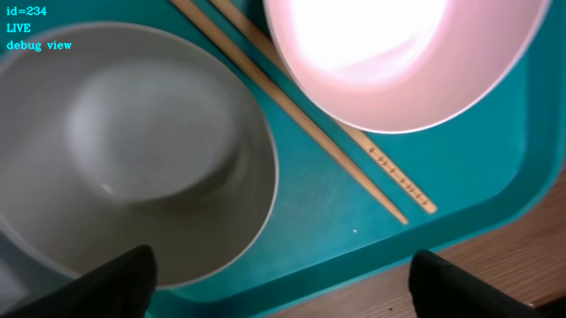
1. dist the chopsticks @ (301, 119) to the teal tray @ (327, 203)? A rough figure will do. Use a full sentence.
The actual distance between the chopsticks @ (301, 119) and the teal tray @ (327, 203) is close to 6 centimeters.
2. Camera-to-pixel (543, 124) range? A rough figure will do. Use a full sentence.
Seen from the camera, pixel (543, 124) lies at a depth of 19 centimeters.
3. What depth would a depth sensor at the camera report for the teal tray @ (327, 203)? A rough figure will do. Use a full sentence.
The distance between the lens and the teal tray @ (327, 203) is 19 centimeters.
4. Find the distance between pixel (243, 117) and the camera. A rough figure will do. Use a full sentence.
Pixel (243, 117) has a depth from the camera of 16 centimeters.
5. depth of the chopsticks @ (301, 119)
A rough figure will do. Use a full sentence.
The distance between the lens and the chopsticks @ (301, 119) is 17 centimeters.
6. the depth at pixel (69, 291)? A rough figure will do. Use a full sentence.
In camera coordinates, pixel (69, 291) has a depth of 6 centimeters.
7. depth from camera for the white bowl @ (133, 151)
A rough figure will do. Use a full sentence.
The camera's distance to the white bowl @ (133, 151) comes out to 16 centimeters.
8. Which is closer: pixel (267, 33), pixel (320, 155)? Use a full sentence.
Between pixel (320, 155) and pixel (267, 33), the nearer to the camera turns out to be pixel (267, 33).
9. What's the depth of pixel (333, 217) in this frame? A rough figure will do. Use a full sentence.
Relative to the camera, pixel (333, 217) sits at a depth of 20 centimeters.
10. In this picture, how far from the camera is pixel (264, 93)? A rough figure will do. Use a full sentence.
Along the camera's viewing axis, pixel (264, 93) is 16 centimeters out.
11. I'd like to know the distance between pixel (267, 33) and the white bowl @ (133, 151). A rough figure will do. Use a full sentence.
The distance separating pixel (267, 33) and the white bowl @ (133, 151) is roughly 10 centimeters.
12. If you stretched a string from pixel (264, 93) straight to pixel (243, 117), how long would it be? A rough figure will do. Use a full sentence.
The real-world distance between pixel (264, 93) and pixel (243, 117) is approximately 2 centimeters.
